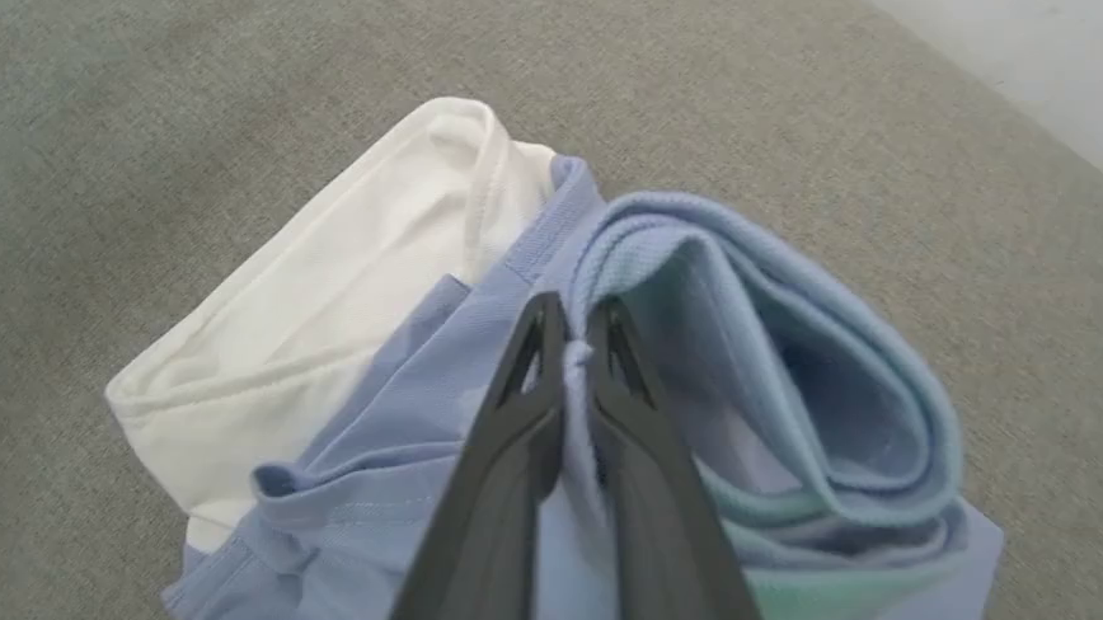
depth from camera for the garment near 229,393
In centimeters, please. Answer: Approximately 20.7 centimeters.
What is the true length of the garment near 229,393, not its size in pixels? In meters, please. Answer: Roughly 0.169 meters at its longest.
